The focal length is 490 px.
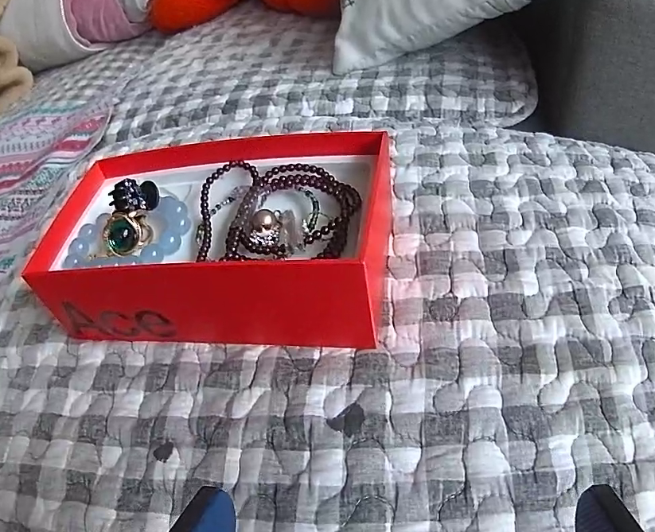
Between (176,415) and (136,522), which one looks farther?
(176,415)

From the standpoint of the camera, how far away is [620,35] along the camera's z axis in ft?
0.942

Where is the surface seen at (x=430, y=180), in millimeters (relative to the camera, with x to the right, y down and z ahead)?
(63, -55, 301)

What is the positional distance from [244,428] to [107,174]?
0.606 ft

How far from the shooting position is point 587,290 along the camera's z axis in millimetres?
223

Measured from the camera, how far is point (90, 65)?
76.4 cm

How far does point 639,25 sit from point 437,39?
18.9cm

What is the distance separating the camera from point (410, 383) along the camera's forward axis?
20.4 centimetres

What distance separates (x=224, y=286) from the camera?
20.3 centimetres

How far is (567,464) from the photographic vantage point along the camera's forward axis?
0.165 meters

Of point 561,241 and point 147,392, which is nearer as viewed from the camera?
point 147,392

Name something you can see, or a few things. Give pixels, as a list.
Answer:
- ring (121,234)
- strands (281,215)

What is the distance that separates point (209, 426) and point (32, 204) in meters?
0.400

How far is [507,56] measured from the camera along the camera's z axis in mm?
460

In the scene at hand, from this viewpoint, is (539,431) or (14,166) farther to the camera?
(14,166)

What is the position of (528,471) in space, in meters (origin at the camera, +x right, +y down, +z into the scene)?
(0.078, 0.080, 0.168)

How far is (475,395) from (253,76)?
416 millimetres

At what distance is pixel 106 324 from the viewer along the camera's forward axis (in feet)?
0.796
